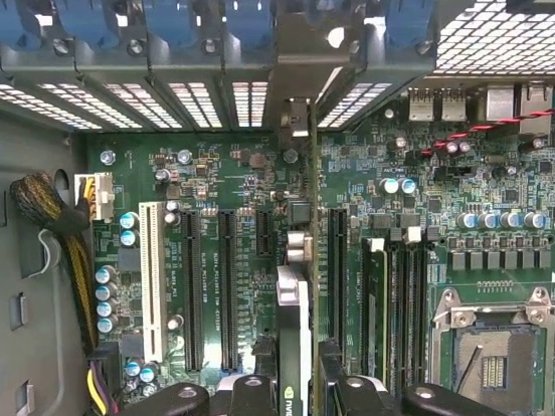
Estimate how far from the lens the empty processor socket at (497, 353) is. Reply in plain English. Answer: 23.3 centimetres or so.
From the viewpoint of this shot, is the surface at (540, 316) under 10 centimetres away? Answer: no
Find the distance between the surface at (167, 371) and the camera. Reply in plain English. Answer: 22.2 centimetres from the camera.
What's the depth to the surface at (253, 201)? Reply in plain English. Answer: Somewhere near 22.3 centimetres.
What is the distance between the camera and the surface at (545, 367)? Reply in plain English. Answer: About 23.5 centimetres from the camera.
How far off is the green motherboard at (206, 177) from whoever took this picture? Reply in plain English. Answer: 22.1 centimetres.
